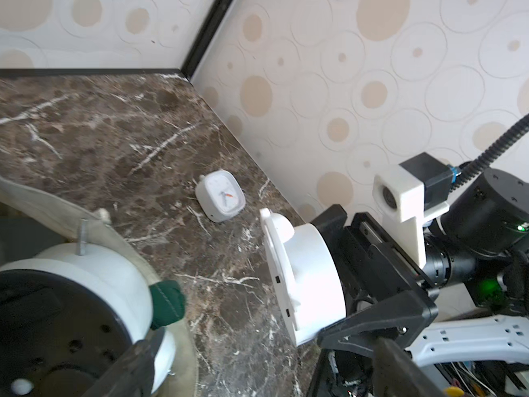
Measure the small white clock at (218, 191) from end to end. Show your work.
True size ≈ 9.3 cm
Edges: (209, 173), (231, 217)
Size in the image = √((231 − 209)² + (217 − 173)²) = 49 px
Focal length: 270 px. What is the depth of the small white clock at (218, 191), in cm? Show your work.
Depth = focal length × true size ÷ size in the image = 270 × 9.3 ÷ 49 = 51.2 cm
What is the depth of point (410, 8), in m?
0.556
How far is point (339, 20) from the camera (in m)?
0.619
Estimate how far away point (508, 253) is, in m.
0.254
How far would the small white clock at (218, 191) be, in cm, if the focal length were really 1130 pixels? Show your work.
Depth = focal length × true size ÷ size in the image = 1130 × 9.3 ÷ 49 = 214.5 cm
